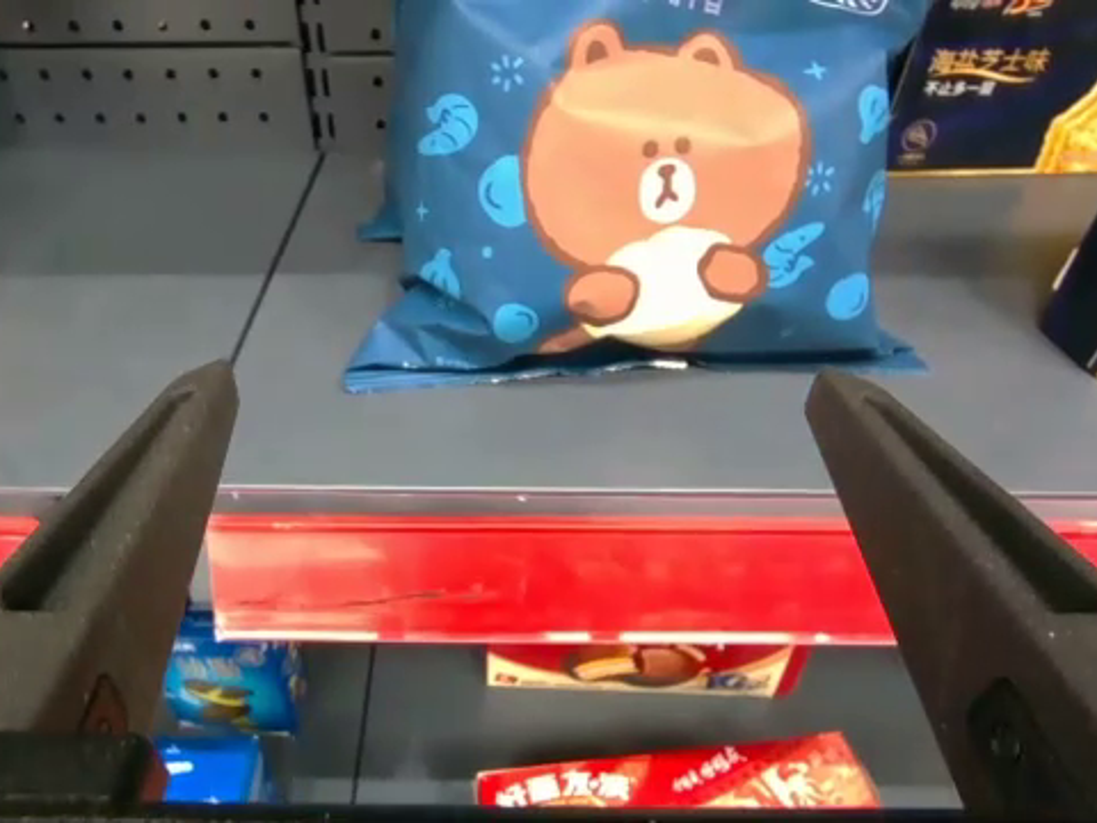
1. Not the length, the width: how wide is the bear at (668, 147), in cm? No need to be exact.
About 9 cm across.
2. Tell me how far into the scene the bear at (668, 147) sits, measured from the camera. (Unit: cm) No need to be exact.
Depth: 26 cm.
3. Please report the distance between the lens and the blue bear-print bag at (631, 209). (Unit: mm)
That's 268 mm.
